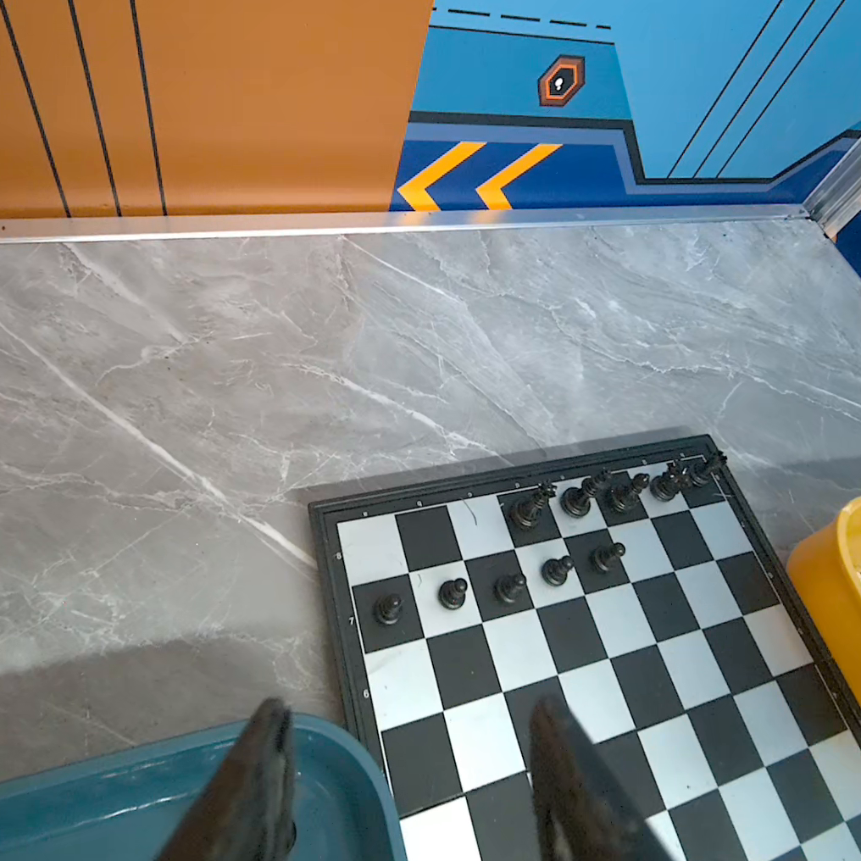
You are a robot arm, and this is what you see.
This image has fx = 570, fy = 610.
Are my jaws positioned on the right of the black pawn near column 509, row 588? no
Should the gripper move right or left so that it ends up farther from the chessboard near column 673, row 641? left
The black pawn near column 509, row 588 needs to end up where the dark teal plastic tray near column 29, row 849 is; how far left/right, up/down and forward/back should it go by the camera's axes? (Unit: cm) left 22.6 cm, down 8.4 cm, back 8.2 cm
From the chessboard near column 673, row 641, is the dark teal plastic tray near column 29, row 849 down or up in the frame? down
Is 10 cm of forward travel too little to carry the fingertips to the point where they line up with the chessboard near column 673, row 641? yes
